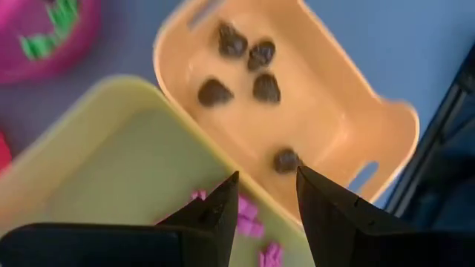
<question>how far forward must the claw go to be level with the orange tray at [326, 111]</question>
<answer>Looks like 4 in.</answer>
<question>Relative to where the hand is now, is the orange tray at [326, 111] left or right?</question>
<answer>Confirmed: right.</answer>
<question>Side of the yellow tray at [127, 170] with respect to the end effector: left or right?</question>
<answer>Left.</answer>
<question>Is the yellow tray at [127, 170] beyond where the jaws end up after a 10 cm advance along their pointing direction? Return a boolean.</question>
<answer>false</answer>
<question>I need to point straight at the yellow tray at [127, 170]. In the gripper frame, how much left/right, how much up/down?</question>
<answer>Shift 4 in to the left and 1 in down.</answer>
